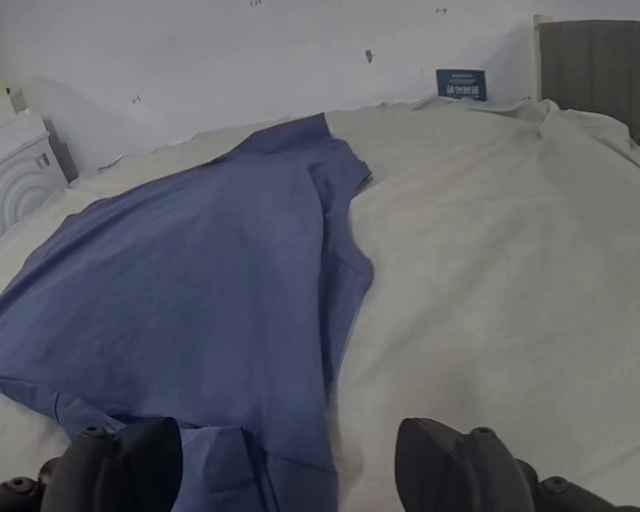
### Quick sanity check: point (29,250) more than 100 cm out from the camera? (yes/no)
No

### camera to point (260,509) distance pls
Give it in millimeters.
104

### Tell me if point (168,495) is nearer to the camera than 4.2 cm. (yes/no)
No

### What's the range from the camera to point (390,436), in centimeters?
12

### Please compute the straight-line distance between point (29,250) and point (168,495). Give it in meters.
0.73

